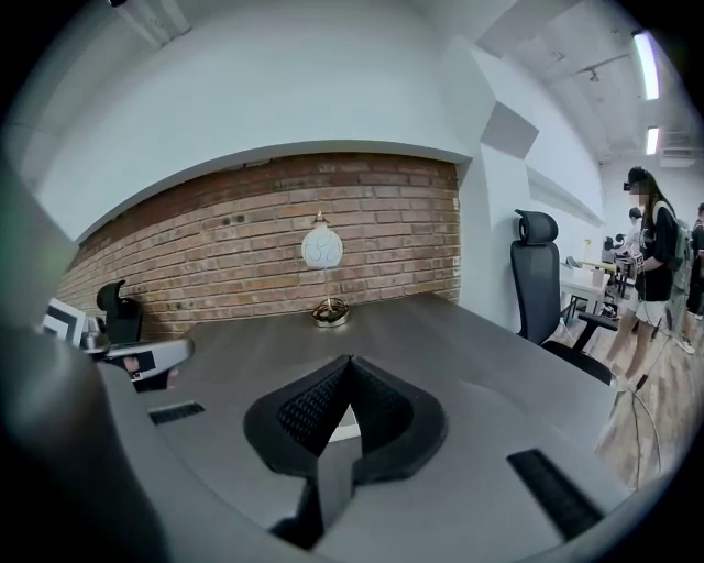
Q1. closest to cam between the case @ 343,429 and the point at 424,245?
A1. case @ 343,429

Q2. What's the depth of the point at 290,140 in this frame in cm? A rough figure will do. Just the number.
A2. 46

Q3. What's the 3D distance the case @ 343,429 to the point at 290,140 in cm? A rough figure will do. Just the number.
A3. 79

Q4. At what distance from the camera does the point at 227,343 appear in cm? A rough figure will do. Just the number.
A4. 48

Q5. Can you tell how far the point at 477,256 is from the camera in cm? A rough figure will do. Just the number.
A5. 70

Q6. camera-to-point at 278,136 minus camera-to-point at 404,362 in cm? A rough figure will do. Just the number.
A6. 9

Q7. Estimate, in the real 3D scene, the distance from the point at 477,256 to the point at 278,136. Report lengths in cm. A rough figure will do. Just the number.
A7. 99

